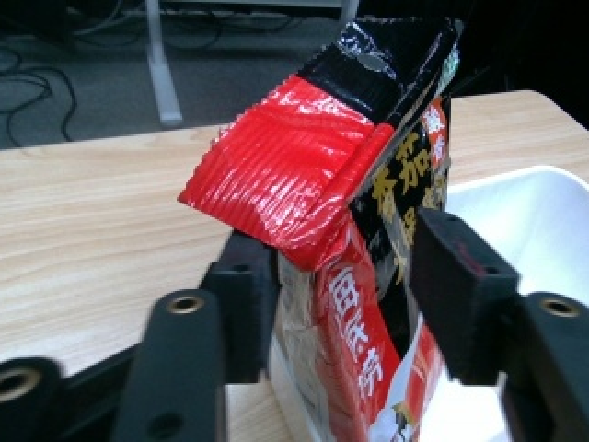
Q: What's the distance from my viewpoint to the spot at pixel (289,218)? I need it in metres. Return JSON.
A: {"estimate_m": 0.087}
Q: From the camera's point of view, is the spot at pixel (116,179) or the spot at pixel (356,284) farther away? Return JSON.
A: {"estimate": "spot at pixel (116,179)"}
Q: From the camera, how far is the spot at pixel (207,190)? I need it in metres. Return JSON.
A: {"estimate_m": 0.090}
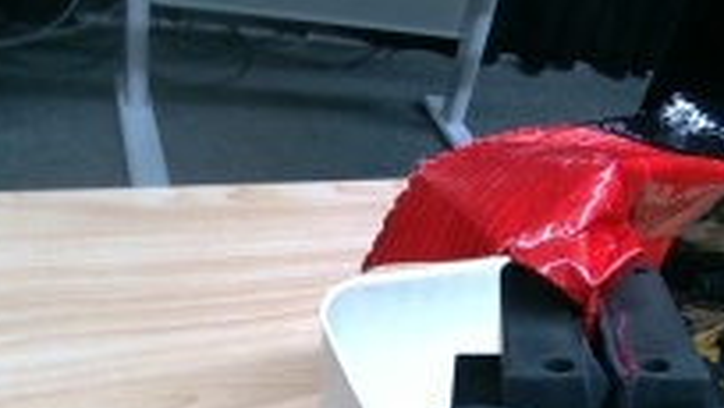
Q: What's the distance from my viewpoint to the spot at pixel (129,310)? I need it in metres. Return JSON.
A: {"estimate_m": 0.426}
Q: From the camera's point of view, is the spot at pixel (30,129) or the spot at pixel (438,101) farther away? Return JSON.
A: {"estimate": "spot at pixel (438,101)"}
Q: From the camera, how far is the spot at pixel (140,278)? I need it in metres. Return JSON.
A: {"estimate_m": 0.448}
